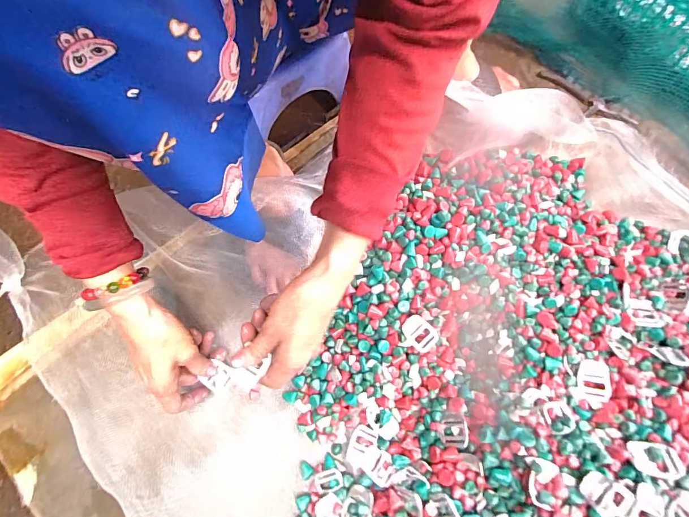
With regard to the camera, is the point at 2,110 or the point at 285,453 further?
the point at 285,453

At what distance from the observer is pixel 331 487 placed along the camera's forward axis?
1.247 feet

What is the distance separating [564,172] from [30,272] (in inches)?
25.87

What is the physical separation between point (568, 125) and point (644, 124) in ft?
0.432

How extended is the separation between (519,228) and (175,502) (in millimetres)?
490

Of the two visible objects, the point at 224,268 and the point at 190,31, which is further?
the point at 224,268

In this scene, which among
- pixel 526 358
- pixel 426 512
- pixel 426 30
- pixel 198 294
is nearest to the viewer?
pixel 426 30

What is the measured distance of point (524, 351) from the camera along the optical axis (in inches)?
15.71

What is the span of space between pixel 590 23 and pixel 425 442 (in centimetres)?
62.3

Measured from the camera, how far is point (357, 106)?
278 millimetres

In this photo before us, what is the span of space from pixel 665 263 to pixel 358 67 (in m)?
0.448

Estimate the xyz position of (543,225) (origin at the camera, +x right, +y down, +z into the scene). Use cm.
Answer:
(24.3, -4.0, 43.7)

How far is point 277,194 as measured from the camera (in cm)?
40.0

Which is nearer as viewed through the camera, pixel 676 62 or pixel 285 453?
pixel 285 453

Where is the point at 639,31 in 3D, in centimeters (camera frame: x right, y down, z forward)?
(41.1, -31.5, 50.0)

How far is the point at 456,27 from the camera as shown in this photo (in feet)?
0.794

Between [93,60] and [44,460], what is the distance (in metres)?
0.470

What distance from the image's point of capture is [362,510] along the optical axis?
358 millimetres

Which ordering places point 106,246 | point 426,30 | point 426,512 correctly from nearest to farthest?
point 426,30, point 106,246, point 426,512

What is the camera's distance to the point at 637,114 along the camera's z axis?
0.505 m

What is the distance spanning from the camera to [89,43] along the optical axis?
0.131 metres

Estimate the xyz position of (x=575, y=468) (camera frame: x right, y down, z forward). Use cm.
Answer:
(21.5, 19.5, 33.5)

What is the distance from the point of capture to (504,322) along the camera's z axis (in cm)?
41.0
